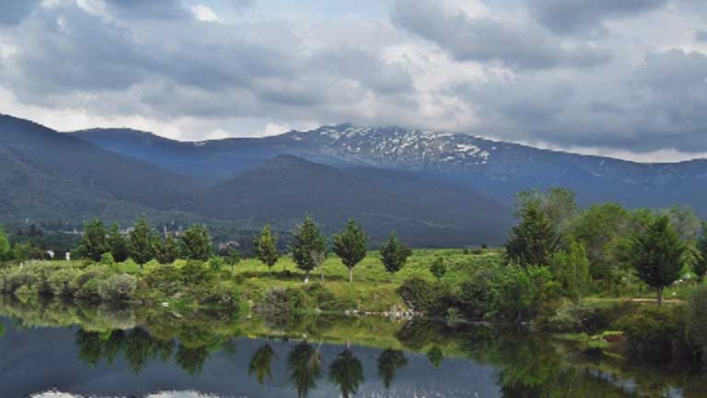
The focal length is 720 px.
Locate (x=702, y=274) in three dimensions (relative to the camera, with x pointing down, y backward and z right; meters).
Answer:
(8.08, -77.25, 37.53)

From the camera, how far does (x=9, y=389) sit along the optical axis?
4994cm

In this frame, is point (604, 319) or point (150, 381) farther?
point (604, 319)

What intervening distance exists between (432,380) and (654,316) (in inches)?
862

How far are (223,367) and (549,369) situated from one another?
1072 inches

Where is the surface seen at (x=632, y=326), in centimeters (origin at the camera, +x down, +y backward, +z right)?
(1136, -6412, 2492)

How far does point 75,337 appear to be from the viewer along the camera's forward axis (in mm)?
72688

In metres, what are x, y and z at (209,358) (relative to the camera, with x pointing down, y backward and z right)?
(14.18, -64.00, -12.86)

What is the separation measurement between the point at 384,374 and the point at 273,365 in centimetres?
972

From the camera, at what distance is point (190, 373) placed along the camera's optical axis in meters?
57.6

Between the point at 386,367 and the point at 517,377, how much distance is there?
11.3 m

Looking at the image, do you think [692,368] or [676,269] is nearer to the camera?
[692,368]

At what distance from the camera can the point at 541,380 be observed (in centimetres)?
5606

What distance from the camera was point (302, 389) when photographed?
53.7 m

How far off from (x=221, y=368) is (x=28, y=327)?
29.5 metres

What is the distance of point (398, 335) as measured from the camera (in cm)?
7881

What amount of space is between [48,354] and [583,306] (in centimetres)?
5390

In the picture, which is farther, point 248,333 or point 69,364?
point 248,333

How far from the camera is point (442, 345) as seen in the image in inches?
2886

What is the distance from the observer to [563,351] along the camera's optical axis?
6838 cm

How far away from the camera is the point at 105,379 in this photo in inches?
2144
